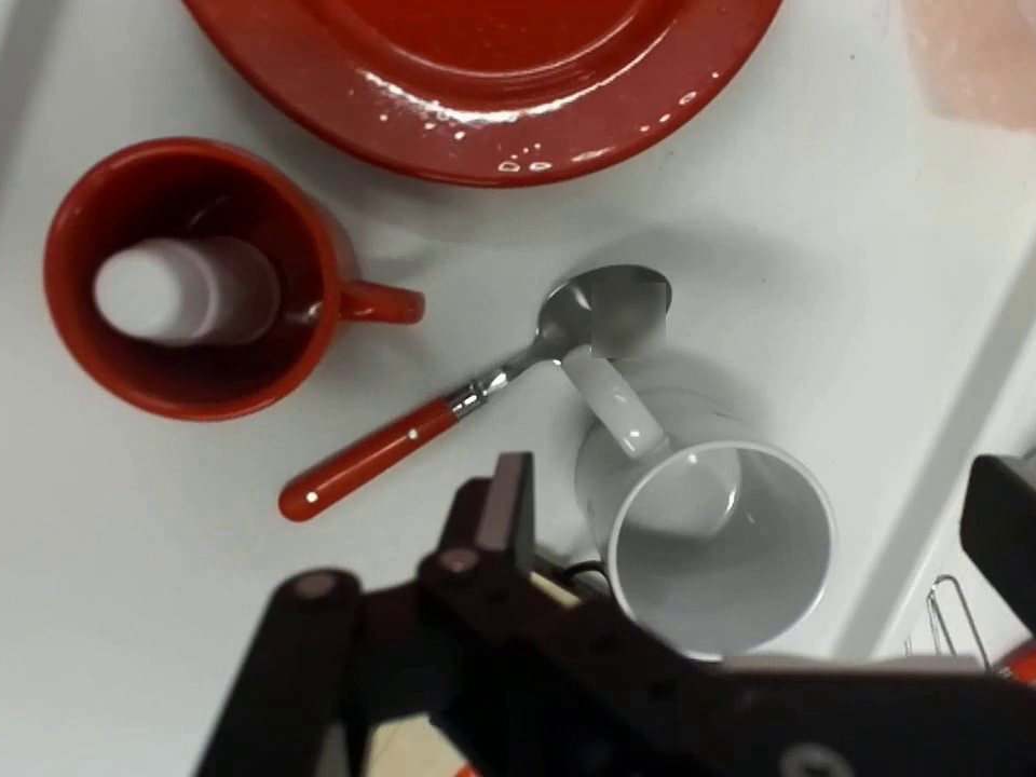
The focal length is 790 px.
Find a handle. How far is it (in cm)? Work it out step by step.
Location: (353, 467)
Edges: (281, 513), (448, 405)
Size in the image = sqrt((448 - 281)**2 + (513 - 405)**2) = 199 px
Physical size ~ 8.4 cm
Distance from the camera = focal length * physical size / size in the image = 790 * 8.4 / 199 = 33.3 cm
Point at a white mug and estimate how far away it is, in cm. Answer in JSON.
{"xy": [708, 508], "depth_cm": 37.6}
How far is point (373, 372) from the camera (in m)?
0.344
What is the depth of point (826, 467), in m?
0.383
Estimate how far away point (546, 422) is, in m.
0.358
